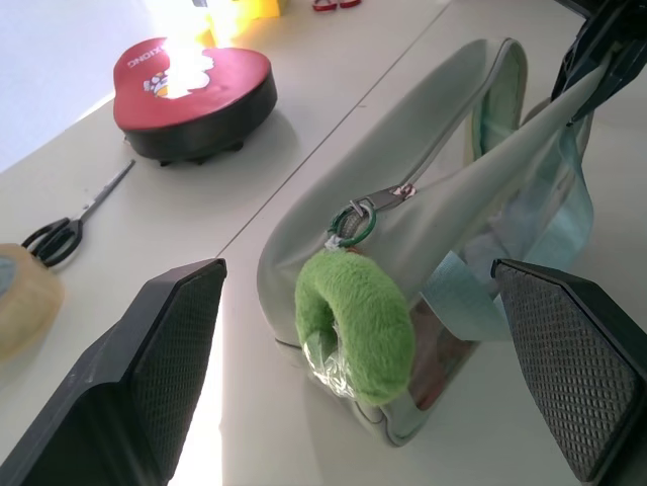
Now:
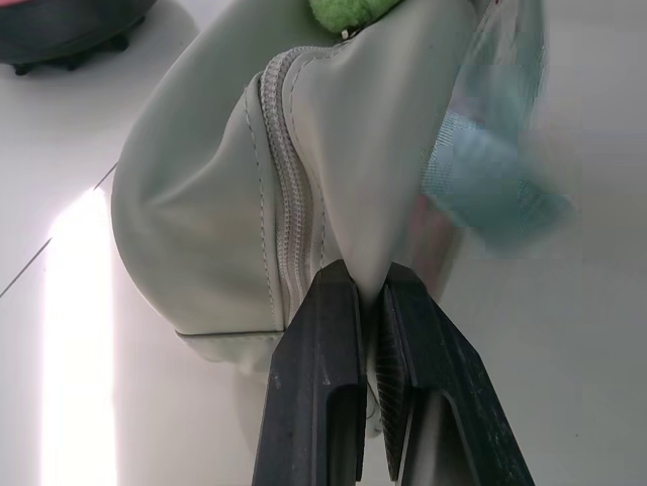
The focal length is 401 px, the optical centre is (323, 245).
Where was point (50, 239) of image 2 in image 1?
hidden
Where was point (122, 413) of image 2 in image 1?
[233, 438]
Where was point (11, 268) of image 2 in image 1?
hidden
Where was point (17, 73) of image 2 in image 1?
[161, 165]
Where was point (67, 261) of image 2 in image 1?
hidden
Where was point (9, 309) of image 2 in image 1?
hidden
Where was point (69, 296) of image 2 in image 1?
hidden
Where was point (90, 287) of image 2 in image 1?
hidden
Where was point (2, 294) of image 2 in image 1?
hidden
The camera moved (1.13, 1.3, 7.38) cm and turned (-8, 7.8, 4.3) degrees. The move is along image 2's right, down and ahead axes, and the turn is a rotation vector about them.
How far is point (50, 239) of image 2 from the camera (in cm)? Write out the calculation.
Same point in image 1: hidden, so can't triangulate
Depth ≈ 25.9 cm
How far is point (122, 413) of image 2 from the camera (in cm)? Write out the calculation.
Same point in image 1: (233, 438)
Lens distortion: small
With the camera's turn undone = (233, 438) rotated by (8, -7.8, -4.3) degrees = (193, 387)
Parallax in x = 193 - 122 = 71 px
Pixels from centre = 193 - 323 = -130 px
Depth = (focal length * move right - pixels from centre * move ahead) / parallax = (401 * 1.13 - (-130) * 7.38) / 71 = (453.13 - (-959.4)) / 71 = 1412.53 / 71 = 19.9 cm
